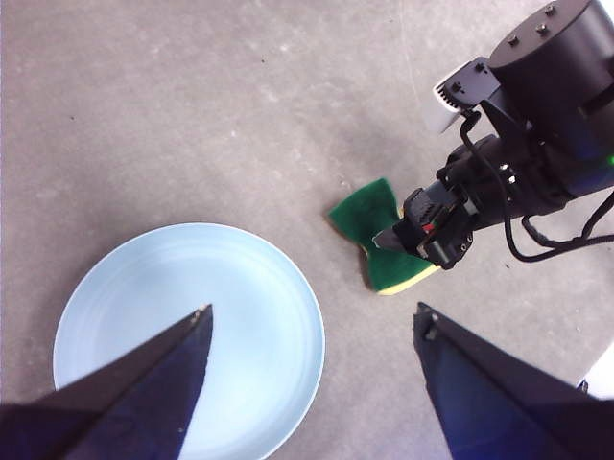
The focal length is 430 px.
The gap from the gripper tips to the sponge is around 32 cm.
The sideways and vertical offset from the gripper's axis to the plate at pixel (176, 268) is 12 cm left and 9 cm down.
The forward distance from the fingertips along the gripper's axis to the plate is 23 cm.
